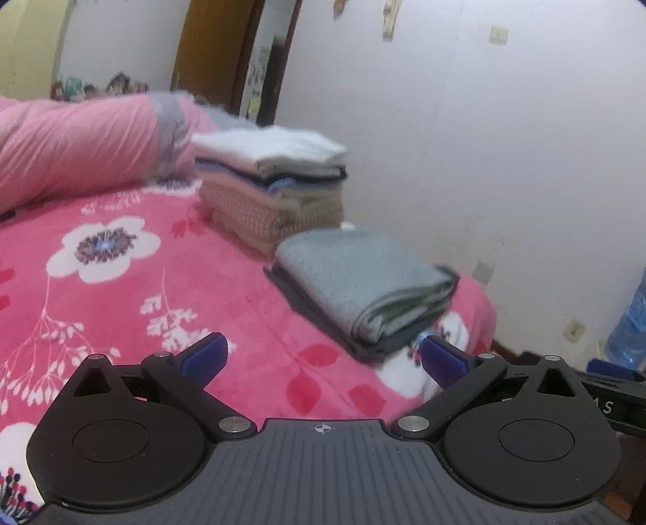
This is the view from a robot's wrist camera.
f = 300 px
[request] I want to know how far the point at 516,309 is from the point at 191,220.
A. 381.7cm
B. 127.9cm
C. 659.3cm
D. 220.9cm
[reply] B
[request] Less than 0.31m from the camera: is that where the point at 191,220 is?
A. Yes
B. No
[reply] B
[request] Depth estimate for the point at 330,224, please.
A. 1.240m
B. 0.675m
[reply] B
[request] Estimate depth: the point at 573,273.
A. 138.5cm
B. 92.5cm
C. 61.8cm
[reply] B
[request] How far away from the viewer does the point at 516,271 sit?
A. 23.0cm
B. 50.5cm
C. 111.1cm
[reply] C
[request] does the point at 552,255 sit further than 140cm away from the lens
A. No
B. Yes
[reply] A
